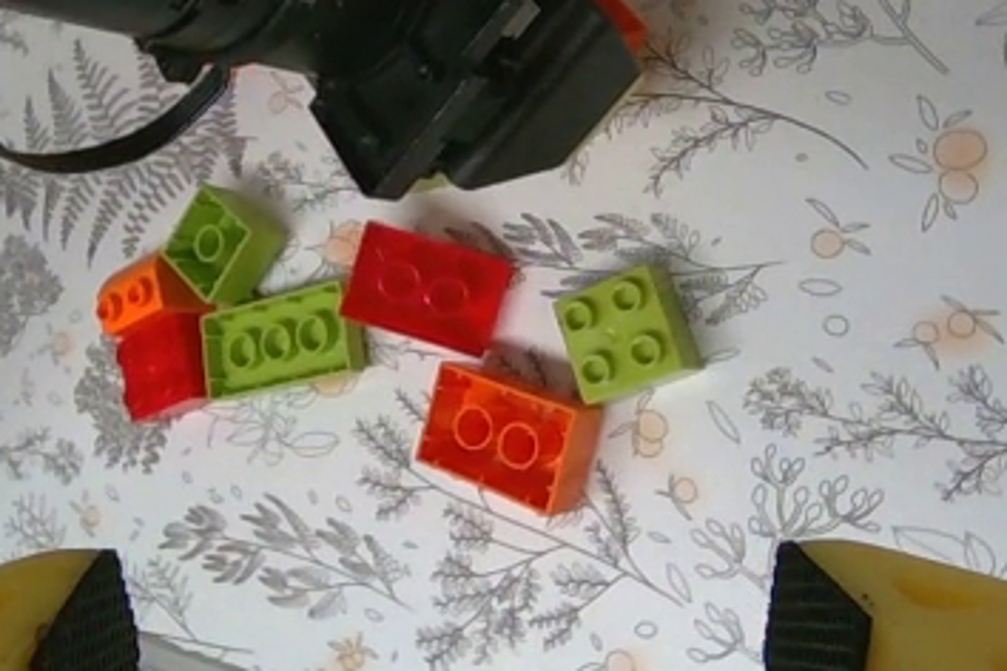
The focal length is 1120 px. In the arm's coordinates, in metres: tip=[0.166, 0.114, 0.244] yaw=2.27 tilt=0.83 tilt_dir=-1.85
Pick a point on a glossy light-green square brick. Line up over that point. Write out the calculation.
Glossy light-green square brick: pixel (223, 245)
Going straight down, the gripper lands at: (916, 472)
Error right in the picture ~ -0.219 m
Error up in the picture ~ 0.078 m
Picture right, in the arm's axes = (cos(yaw), sin(yaw)) = (cos(2.27), sin(2.27)) = (-0.644, 0.765)
Picture up, in the arm's axes = (-sin(yaw), cos(yaw)) = (-0.765, -0.644)
Move = error right * picture right + error up * picture up = -0.219 * (-0.644, 0.765) + 0.078 * (-0.765, -0.644) = (0.081, -0.218) m
New position = tip + move = (0.166, 0.114) + (0.081, -0.218) = (0.247, -0.104) m
Length of the move = sqrt(0.081**2 + (-0.218)**2) = 0.233 m
Lined up before the move (within 0.02 m)? 0.233 >= 0.02, so no
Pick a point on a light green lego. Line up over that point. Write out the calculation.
Light green lego: pixel (630, 342)
Going straight down, the gripper lands at: (916, 472)
Error right in the picture ~ -0.068 m
Error up in the picture ~ 0.036 m
Picture right, in the arm's axes = (cos(yaw), sin(yaw)) = (cos(2.27), sin(2.27)) = (-0.644, 0.765)
Picture up, in the arm's axes = (-sin(yaw), cos(yaw)) = (-0.765, -0.644)
Move = error right * picture right + error up * picture up = -0.068 * (-0.644, 0.765) + 0.036 * (-0.765, -0.644) = (0.016, -0.075) m
New position = tip + move = (0.166, 0.114) + (0.016, -0.075) = (0.182, 0.039) m
Length of the move = sqrt(0.016**2 + (-0.075)**2) = 0.077 m
Lined up before the move (within 0.02 m)? 0.077 >= 0.02, so no
